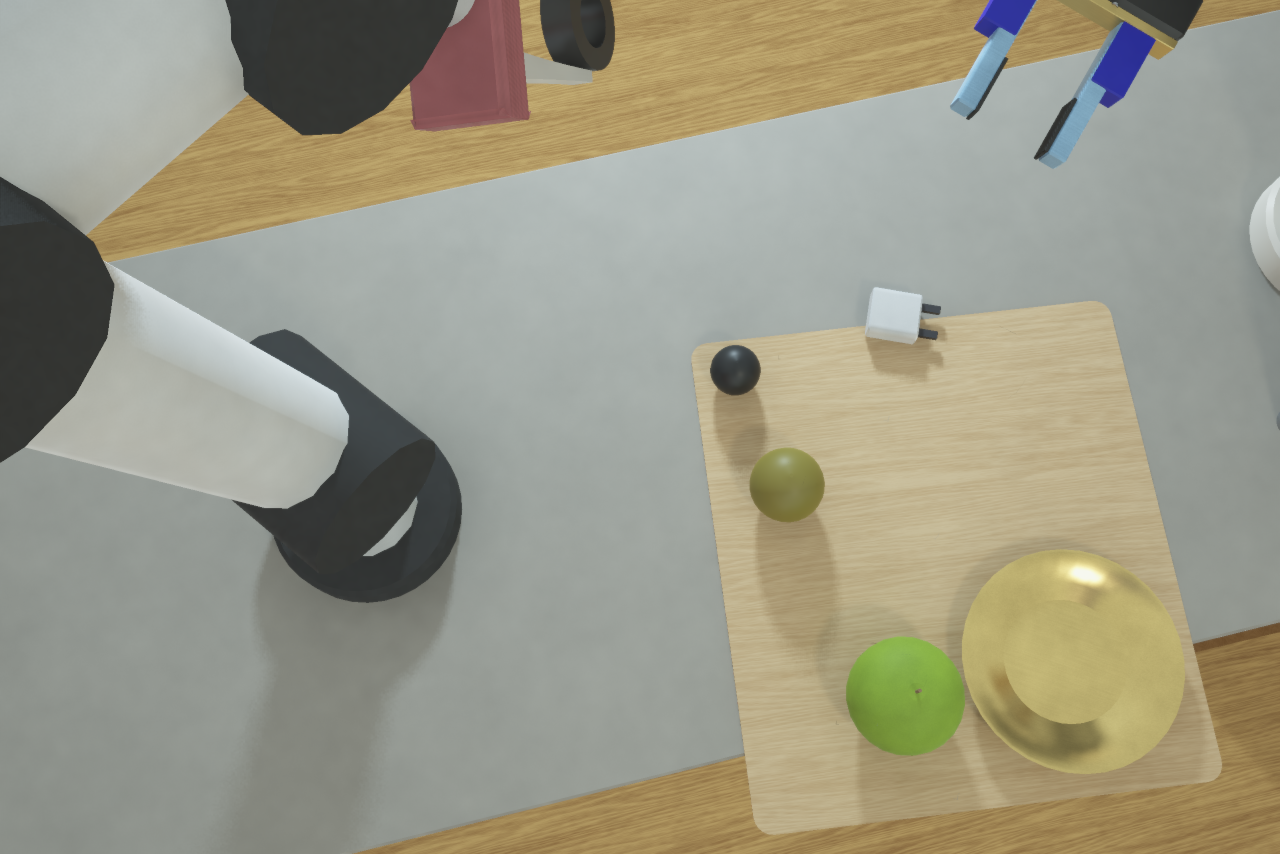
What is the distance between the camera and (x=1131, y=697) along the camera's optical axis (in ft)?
2.862

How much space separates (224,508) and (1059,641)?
2.124ft

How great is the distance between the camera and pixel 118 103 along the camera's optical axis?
0.382 metres

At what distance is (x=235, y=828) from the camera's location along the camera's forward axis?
859 mm

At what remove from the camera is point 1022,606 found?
2.931 ft

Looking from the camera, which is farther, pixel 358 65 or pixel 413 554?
pixel 413 554

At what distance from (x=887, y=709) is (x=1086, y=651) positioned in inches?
7.21

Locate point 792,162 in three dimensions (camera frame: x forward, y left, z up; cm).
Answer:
(101.1, -13.0, 22.6)

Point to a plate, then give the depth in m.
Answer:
(1073, 661), 0.883 m

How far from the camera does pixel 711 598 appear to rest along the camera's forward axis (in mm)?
905

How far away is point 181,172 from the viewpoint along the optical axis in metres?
2.032

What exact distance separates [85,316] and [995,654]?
2.283 ft

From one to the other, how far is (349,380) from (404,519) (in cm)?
15.6

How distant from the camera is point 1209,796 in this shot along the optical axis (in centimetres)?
172.9

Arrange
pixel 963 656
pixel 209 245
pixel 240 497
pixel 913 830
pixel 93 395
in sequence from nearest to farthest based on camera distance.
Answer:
1. pixel 93 395
2. pixel 240 497
3. pixel 963 656
4. pixel 209 245
5. pixel 913 830

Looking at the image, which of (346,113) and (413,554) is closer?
(346,113)

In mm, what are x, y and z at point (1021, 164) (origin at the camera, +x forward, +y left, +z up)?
(1010, -325, 224)

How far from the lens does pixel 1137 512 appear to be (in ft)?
3.018
